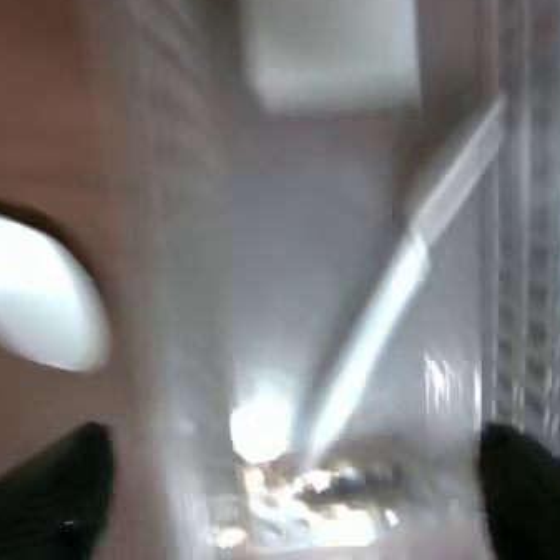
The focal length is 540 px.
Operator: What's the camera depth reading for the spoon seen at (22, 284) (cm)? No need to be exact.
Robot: 20
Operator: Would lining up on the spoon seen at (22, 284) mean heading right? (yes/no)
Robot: no
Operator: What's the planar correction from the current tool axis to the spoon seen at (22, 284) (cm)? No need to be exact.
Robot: 10 to the left, 2 down
